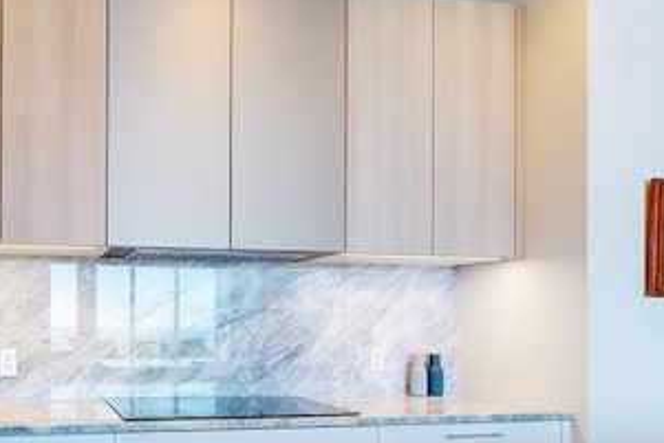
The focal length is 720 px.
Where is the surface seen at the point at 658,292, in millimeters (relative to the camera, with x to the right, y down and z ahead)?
(1154, 269, 2878)

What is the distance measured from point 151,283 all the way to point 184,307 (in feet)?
0.56

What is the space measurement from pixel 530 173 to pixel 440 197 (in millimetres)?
397

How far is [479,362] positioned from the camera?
329 centimetres

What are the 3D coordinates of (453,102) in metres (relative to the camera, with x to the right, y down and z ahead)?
(0.46, -0.46, 3.05)

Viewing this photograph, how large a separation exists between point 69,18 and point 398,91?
4.17 ft

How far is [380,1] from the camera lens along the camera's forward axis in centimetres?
295

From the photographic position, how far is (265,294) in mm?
3079

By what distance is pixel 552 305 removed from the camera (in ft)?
9.62

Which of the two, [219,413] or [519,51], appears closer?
[219,413]

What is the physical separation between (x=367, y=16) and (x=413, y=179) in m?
0.65

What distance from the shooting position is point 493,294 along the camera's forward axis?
10.7 ft

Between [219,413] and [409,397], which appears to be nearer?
[219,413]

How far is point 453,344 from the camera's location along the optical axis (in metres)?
3.42

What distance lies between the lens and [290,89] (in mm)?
2768

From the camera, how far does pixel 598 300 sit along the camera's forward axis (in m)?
2.80

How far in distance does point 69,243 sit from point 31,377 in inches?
25.1

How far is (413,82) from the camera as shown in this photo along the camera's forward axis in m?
2.98

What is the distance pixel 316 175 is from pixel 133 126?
713mm

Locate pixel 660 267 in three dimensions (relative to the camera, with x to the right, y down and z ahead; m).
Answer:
(1.16, 0.18, 2.88)

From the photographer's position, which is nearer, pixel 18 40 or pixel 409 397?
pixel 18 40
